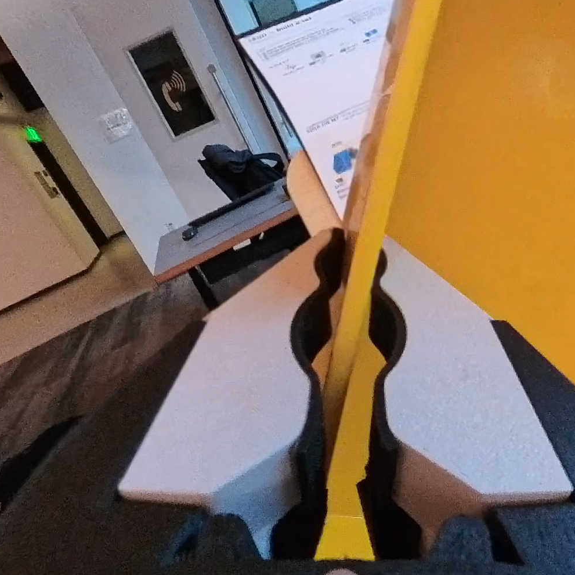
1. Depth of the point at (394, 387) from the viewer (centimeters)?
About 7.9cm.
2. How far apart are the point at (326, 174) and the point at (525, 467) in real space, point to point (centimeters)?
About 53.9cm.
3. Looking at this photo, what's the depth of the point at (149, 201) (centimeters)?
About 457.8cm.
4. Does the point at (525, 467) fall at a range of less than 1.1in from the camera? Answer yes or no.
No.
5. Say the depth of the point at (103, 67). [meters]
About 4.215m.
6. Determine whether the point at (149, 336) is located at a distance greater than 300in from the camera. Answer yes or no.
No.
